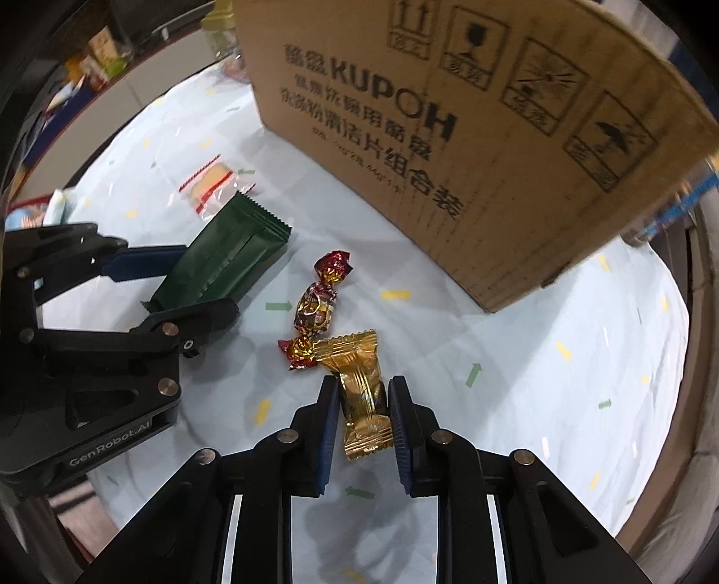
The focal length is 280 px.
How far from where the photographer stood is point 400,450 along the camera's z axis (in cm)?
8.0

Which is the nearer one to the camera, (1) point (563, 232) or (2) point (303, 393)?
(1) point (563, 232)

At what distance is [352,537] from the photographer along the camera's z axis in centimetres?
11.2

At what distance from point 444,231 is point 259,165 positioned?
0.470ft

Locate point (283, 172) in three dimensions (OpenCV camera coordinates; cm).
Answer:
(-5.6, -9.6, 17.2)

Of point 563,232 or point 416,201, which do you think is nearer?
point 563,232

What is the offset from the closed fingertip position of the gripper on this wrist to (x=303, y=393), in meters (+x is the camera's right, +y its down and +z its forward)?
(-0.032, 0.006, 0.005)

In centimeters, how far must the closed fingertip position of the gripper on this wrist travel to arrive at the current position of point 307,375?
3.1

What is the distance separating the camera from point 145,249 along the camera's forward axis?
0.110 meters

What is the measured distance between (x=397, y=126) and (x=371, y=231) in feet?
0.242

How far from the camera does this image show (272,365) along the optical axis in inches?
5.42

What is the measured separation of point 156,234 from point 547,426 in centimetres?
29.5

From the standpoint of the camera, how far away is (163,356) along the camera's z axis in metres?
0.080

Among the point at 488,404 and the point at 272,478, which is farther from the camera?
the point at 488,404

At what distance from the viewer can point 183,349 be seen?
0.315 ft

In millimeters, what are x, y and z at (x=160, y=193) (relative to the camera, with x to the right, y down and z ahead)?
(-169, -96, 170)

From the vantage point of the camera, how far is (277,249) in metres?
0.143

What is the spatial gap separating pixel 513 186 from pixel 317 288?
3.87 inches

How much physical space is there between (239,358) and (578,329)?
8.37 inches

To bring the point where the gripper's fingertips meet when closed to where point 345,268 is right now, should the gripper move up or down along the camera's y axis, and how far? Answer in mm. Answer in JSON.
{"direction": "up", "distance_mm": 57}

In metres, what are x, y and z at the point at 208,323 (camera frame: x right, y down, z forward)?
(-0.070, 0.006, 0.112)

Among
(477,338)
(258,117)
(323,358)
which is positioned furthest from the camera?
(258,117)

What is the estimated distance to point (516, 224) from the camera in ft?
0.275

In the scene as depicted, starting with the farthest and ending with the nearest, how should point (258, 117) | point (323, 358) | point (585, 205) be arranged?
point (258, 117), point (323, 358), point (585, 205)

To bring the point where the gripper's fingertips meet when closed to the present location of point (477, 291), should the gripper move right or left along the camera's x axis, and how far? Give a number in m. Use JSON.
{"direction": "right", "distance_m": 0.059}

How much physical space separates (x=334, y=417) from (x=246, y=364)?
0.068 meters

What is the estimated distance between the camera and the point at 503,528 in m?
0.052
